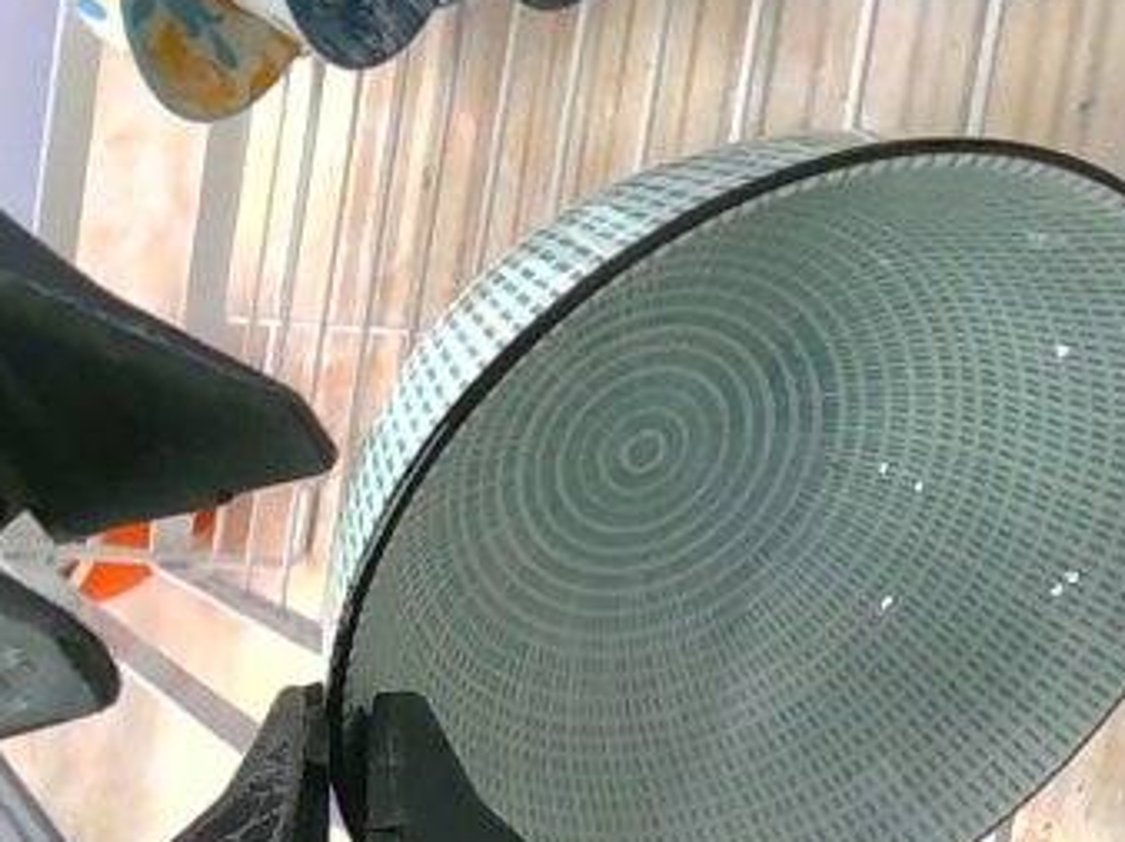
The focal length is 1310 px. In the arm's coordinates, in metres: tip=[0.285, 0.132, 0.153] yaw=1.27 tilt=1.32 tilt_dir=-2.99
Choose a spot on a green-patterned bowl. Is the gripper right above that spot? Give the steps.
Green-patterned bowl: pixel (787, 504)
Going straight down, the gripper lands at: (774, 714)
Gap right in the picture ≈ 0.008 m
Gap up in the picture ≈ 0.029 m
Picture right, in the arm's axes = (cos(yaw), sin(yaw)) = (cos(1.27), sin(1.27)) = (0.296, 0.955)
Picture up, in the arm's axes = (-sin(yaw), cos(yaw)) = (-0.955, 0.296)
Move = gap right × picture right + gap up × picture up = 0.008 × (0.296, 0.955) + 0.029 × (-0.955, 0.296) = (-0.025, 0.016) m
Goal = tip + move = (0.285, 0.132) + (-0.025, 0.016) = (0.260, 0.148) m
Length of the move = √((-0.025)² + 0.016²) = 0.030 m
Lined up (within 0.02 m)? 0.030 ≥ 0.02, so no
